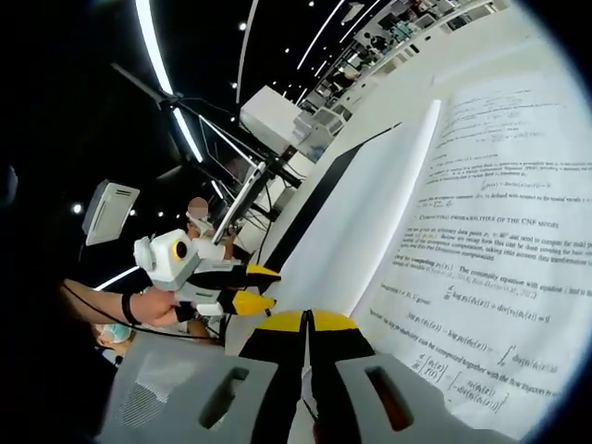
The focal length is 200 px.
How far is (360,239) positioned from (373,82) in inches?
100.12

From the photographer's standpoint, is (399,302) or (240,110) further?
(240,110)

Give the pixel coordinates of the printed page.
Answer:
(482, 259)

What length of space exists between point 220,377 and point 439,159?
6.87 inches

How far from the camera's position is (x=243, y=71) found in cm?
302.2

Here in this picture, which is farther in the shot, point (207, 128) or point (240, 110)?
point (240, 110)

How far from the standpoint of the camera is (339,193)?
0.888 feet

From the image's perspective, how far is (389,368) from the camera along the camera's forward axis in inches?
1.92

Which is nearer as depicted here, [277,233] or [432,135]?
[432,135]

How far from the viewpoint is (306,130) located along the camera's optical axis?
3.59 metres

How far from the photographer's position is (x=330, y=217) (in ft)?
0.80

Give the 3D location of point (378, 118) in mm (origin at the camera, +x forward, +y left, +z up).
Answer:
(347, -159, 227)

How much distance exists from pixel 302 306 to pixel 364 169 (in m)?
0.18

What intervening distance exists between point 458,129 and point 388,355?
16.2 cm

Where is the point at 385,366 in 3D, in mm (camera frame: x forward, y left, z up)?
(50, -28, -48)

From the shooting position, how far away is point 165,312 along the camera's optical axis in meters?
0.21

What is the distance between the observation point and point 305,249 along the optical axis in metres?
0.25

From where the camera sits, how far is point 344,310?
11.7 centimetres
